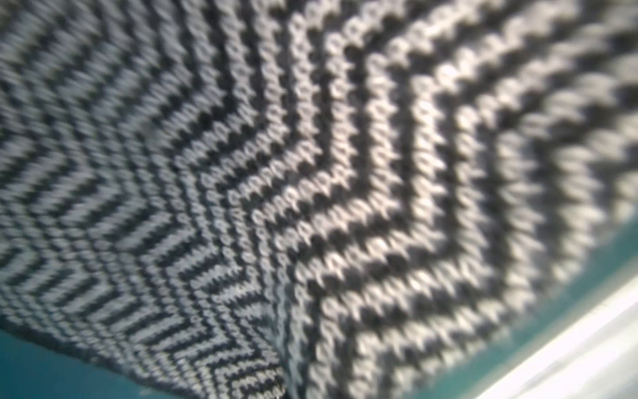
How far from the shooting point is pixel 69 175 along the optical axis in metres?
0.078

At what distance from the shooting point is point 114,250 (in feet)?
0.298

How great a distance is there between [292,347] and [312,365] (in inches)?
0.41

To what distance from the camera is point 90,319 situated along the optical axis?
0.103 m

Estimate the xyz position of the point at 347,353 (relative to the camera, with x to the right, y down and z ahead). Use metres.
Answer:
(0.009, 0.038, 0.063)

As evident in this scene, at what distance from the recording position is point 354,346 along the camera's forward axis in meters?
0.064

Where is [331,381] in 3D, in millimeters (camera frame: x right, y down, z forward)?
(4, 44, 62)

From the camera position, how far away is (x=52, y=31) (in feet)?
0.203

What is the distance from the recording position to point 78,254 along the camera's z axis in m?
0.090

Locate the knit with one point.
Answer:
(311,172)

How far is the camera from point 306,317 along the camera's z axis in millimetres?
72

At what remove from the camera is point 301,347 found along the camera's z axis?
7.0 centimetres
